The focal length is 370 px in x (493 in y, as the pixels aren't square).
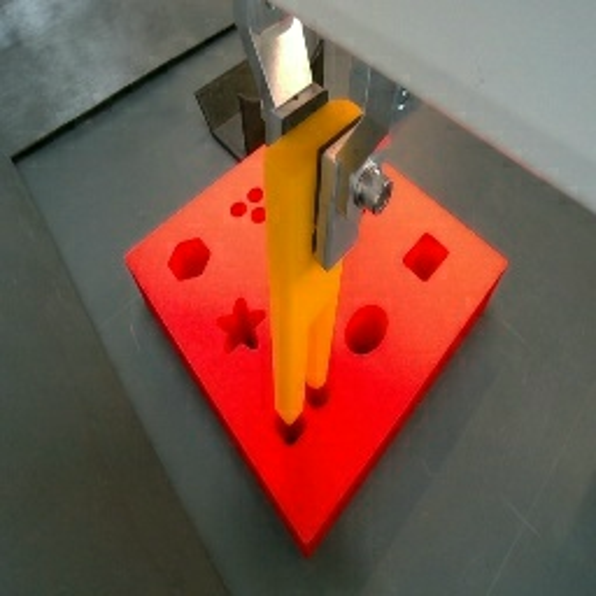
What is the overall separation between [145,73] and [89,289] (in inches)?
11.13

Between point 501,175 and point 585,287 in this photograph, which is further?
point 501,175

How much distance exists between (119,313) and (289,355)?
9.28 inches

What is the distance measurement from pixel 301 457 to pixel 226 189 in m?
0.201

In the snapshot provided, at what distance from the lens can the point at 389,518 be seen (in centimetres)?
26.0

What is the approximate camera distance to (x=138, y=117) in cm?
49.0

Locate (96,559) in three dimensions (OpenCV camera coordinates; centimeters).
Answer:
(-11.0, 11.0, 20.5)

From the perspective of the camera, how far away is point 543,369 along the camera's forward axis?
306 millimetres

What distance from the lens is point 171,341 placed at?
307 mm

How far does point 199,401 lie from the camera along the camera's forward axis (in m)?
0.305

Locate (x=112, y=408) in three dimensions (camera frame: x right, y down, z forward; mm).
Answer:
(-141, 64, 286)

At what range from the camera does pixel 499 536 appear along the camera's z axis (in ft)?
0.826

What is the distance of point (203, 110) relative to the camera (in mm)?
450

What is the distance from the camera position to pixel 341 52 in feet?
1.780

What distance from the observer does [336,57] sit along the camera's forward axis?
0.535 m

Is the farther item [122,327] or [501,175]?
[501,175]

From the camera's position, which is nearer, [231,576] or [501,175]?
[231,576]

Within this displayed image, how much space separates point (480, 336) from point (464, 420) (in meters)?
0.065

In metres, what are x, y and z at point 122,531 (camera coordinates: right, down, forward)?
(-0.105, 0.108, 0.225)

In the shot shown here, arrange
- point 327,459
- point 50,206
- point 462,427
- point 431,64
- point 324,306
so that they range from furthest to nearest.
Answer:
1. point 50,206
2. point 462,427
3. point 327,459
4. point 324,306
5. point 431,64

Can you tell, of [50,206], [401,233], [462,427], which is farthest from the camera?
[50,206]

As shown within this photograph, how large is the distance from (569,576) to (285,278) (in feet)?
0.833

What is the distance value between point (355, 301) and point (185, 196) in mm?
234
